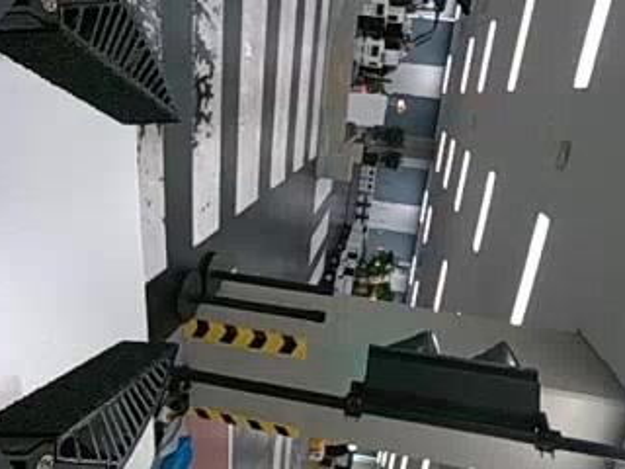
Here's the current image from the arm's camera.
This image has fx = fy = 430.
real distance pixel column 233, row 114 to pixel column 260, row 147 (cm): 75.2
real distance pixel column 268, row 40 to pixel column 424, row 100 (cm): 1200.3
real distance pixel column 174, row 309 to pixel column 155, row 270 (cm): 39.5
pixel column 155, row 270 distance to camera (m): 2.300
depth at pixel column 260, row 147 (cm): 375.8
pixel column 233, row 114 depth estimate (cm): 301.7
